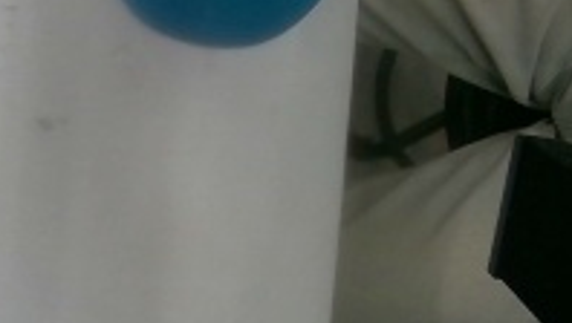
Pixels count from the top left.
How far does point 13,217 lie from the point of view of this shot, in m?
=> Roughly 0.325 metres
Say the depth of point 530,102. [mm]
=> Roughly 552 millimetres
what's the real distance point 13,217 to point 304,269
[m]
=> Roughly 0.163 metres
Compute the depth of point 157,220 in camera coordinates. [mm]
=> Roughly 337 millimetres
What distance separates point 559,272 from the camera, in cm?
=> Roughly 9.4 centimetres
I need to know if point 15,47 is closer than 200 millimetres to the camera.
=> No
